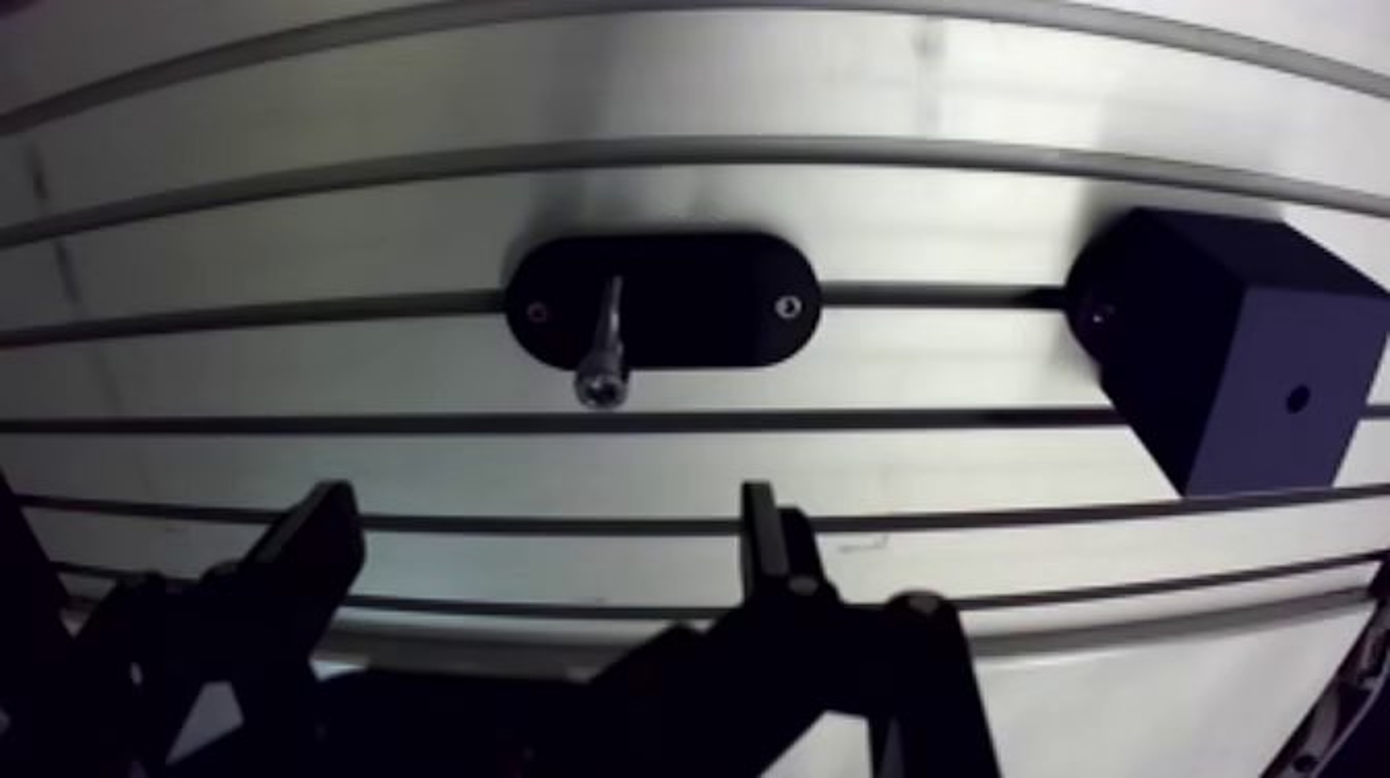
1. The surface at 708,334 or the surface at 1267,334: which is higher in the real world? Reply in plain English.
The one that's higher is the surface at 1267,334.
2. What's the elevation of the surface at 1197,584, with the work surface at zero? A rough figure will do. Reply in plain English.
Relative to the work surface, the height of the surface at 1197,584 is 0 cm.
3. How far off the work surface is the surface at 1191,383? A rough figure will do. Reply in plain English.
Measured up from the work surface, the surface at 1191,383 is at 6 cm.
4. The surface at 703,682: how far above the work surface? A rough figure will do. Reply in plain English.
The surface at 703,682 is 18 cm above the work surface.
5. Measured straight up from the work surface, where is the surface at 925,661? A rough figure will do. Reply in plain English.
The surface at 925,661 is 17 cm above the work surface.
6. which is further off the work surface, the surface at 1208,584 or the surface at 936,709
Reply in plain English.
The one that's higher is the surface at 936,709.
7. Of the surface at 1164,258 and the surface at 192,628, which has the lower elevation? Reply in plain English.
Of the surface at 1164,258 and the surface at 192,628, the surface at 1164,258 is lower.
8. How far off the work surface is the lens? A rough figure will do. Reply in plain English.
The camera is 25 cm above the work surface.
